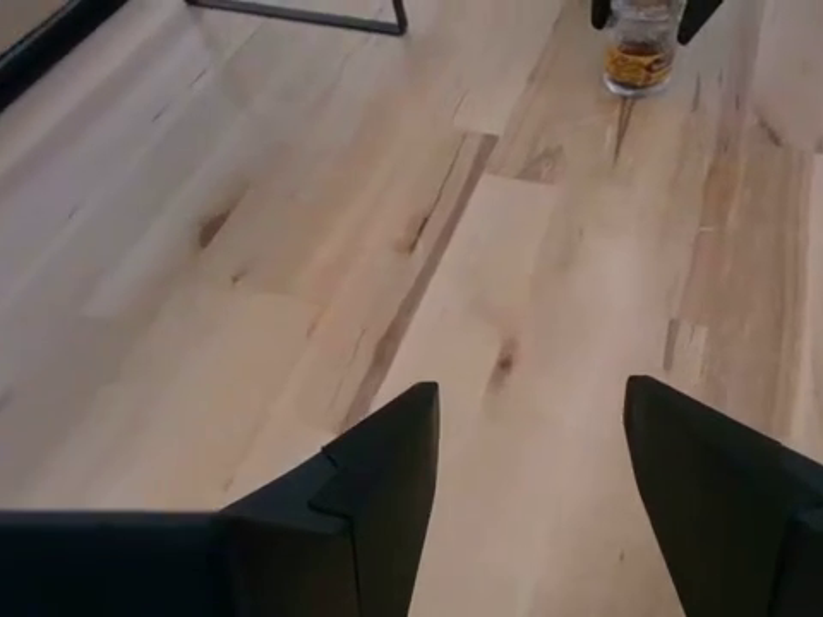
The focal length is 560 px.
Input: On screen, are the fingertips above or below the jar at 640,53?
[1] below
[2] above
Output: 1
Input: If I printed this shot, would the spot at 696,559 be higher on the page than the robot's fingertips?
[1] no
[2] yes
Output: 1
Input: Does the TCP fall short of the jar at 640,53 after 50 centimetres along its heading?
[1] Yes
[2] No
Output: 2
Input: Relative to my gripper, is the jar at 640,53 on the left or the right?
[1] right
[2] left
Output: 1
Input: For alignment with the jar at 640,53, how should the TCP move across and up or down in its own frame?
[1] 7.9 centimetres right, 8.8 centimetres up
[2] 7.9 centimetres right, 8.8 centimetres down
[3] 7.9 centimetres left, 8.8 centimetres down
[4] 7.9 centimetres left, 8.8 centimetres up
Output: 1
